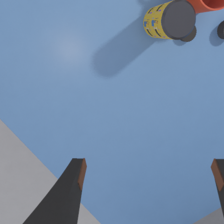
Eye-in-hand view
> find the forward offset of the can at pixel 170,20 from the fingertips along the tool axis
29 centimetres.
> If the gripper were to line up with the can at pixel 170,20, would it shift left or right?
Right.
